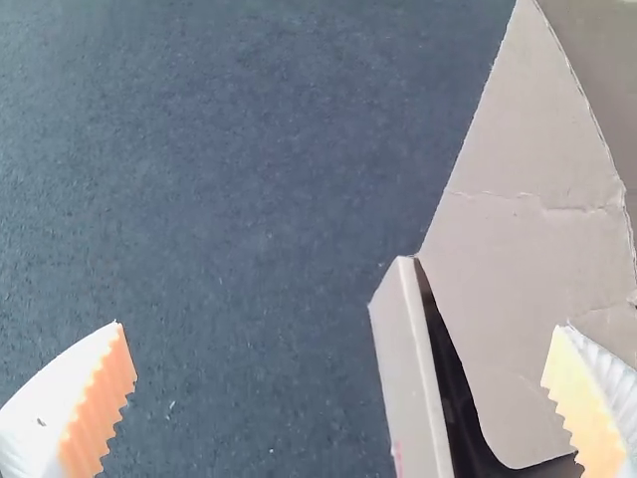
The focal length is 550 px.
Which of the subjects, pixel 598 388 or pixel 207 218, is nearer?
pixel 598 388

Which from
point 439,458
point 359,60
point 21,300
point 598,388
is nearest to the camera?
point 598,388

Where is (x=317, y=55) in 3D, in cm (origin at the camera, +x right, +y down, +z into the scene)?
(-1.7, -12.6, 34.0)

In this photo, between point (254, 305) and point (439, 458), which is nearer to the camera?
point (439, 458)

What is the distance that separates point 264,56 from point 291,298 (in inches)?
6.35

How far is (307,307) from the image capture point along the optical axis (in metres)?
0.285

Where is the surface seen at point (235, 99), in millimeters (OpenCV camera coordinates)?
(-67, -92, 323)

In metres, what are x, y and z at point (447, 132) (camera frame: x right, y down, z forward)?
(0.064, -0.072, 0.330)

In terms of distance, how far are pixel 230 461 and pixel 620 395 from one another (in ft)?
0.684

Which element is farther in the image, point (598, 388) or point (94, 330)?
point (94, 330)

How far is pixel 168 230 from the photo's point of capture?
290mm

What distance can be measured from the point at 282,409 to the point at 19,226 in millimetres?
193

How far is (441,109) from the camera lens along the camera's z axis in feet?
1.101

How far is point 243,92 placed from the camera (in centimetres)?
32.5

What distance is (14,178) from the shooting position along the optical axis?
28.9 centimetres

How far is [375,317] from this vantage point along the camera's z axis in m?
0.274

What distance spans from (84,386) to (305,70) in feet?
0.912

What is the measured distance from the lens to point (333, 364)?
0.276 metres

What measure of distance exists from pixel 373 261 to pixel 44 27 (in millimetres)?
311

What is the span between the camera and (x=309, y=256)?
0.294 m

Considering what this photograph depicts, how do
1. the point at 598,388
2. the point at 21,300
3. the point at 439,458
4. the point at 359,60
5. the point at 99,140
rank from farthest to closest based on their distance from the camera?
the point at 359,60 > the point at 99,140 > the point at 21,300 > the point at 439,458 > the point at 598,388

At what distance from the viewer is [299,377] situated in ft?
0.891

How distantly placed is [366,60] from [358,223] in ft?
0.384
